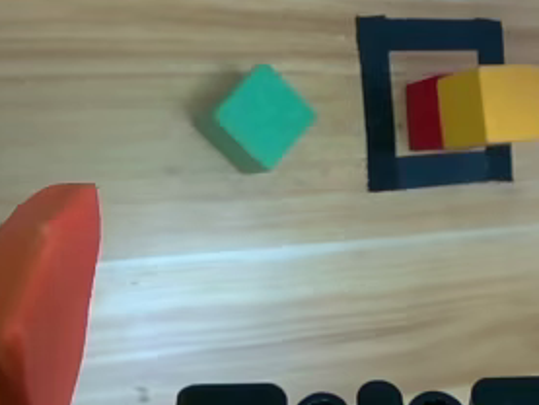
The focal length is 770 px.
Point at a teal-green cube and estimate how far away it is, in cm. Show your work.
Location: (253, 127)
Opposite edges: (230, 93), (287, 150)
Span in pixels = √((287 - 230)² + (150 - 93)²) = 81 px
Actual span ≈ 4.0 cm
Distance from the camera = focal length · actual span / span in pixels = 770 · 4.0 / 81 = 38.0 cm
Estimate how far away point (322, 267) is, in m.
0.430
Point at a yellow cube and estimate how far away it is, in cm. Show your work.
Location: (487, 104)
Opposite edges: (488, 68), (498, 143)
Span in pixels = √((498 - 488)² + (143 - 68)²) = 76 px
Actual span ≈ 3.8 cm
Distance from the camera = focal length · actual span / span in pixels = 770 · 3.8 / 76 = 38.5 cm
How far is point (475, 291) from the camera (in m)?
0.463
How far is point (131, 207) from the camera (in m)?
0.396
